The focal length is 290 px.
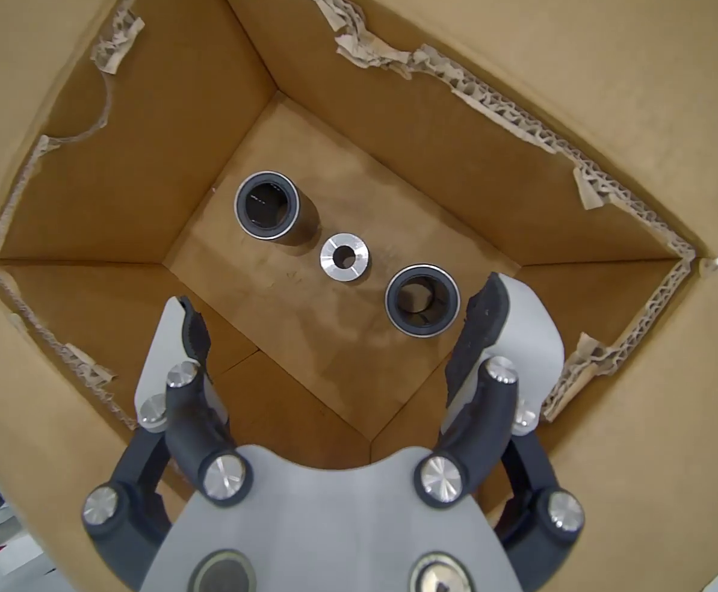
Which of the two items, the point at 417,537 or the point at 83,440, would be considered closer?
the point at 417,537

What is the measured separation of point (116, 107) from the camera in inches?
6.16

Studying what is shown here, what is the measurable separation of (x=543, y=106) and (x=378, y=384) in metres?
0.25

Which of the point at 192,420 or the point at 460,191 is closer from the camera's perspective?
the point at 192,420

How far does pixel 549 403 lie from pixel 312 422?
186 millimetres

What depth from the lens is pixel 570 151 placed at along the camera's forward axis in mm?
110

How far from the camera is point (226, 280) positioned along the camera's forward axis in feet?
0.94

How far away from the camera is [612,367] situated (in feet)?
0.39

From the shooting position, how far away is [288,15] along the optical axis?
139mm

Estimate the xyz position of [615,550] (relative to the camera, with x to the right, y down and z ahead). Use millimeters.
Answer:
(114, 113, 119)

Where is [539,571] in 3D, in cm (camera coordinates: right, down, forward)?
(3.9, 6.0, 6.0)

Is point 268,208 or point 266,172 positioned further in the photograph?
point 268,208

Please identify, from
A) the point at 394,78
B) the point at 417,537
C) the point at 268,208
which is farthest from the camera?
the point at 268,208

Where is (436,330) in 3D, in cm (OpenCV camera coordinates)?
(5.3, 2.5, 20.5)

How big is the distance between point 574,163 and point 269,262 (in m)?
0.25

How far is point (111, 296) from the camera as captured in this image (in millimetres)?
201

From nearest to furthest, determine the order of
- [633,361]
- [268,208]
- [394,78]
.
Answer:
[633,361], [394,78], [268,208]

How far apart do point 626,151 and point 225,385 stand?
26.2 centimetres

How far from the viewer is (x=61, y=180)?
0.16 m

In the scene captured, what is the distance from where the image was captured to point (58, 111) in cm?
13.3

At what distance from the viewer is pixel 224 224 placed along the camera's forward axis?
28.3cm

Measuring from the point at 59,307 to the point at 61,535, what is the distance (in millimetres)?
139

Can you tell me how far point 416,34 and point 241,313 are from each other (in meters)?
0.26
